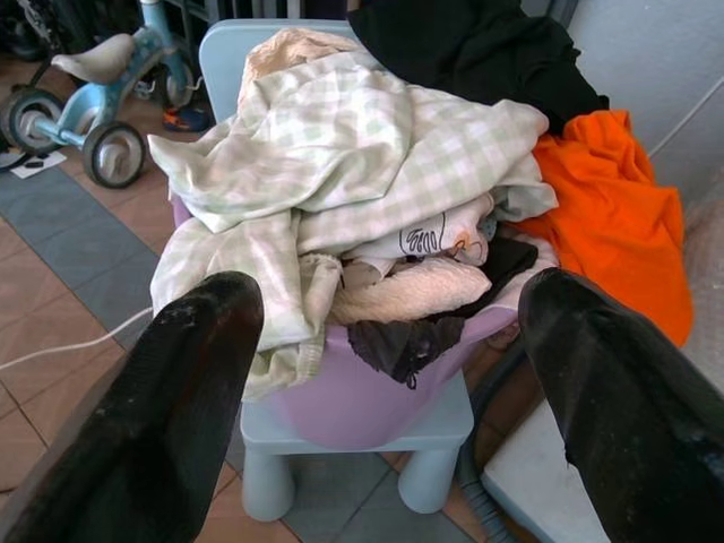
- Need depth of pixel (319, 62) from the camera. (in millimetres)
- 462 mm.
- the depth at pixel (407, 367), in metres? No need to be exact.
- Roughly 0.29 m from the viewpoint.
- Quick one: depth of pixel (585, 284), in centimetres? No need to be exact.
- Around 9 cm.
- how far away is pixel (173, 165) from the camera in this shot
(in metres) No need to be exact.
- The depth is 0.32 m.
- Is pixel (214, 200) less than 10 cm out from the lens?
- No.
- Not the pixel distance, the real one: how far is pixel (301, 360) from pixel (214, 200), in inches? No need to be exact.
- That's roughly 5 in.
